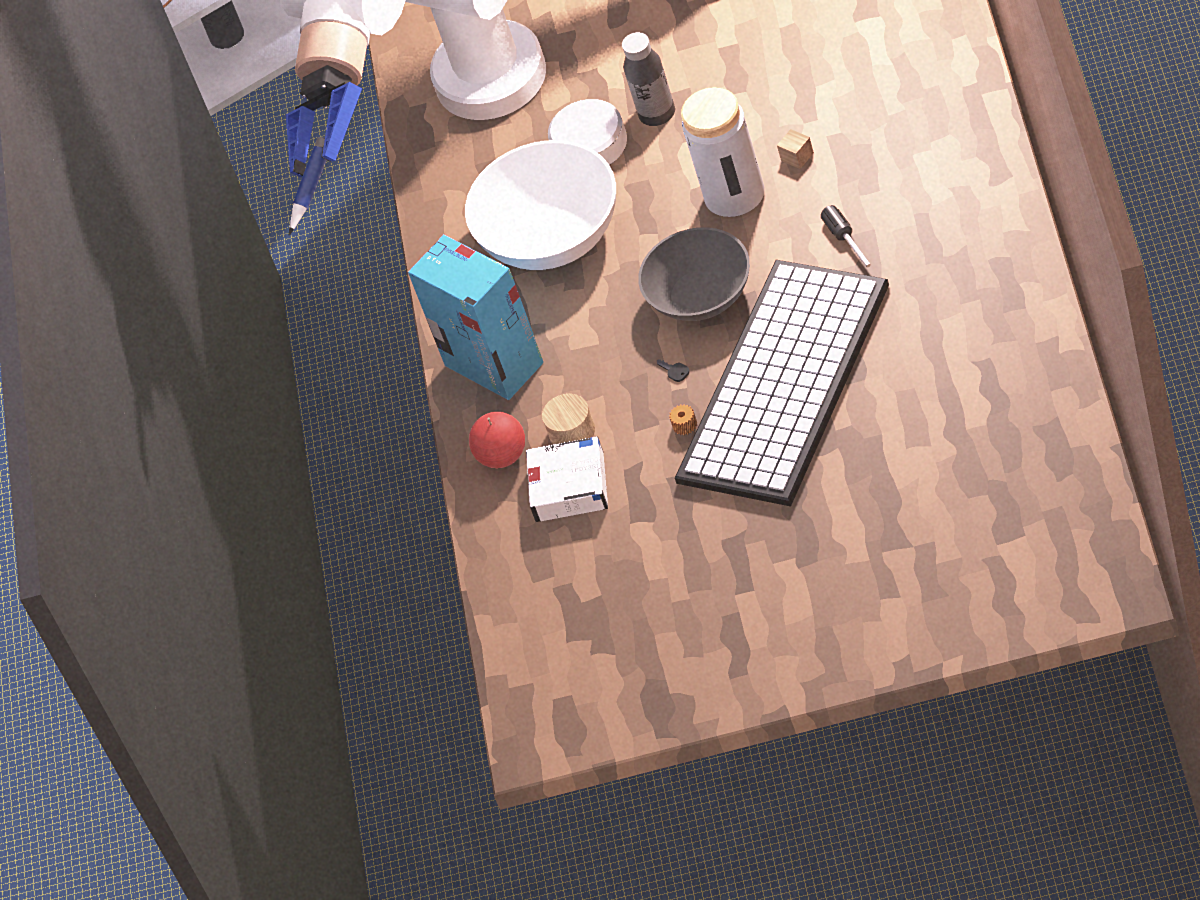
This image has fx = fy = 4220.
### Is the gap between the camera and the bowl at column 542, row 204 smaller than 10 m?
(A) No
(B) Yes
B

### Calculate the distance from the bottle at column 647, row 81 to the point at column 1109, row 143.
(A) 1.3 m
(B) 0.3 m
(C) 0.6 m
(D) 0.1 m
A

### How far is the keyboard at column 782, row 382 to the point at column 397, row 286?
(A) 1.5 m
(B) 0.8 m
A

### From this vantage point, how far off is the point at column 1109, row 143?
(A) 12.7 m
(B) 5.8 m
B

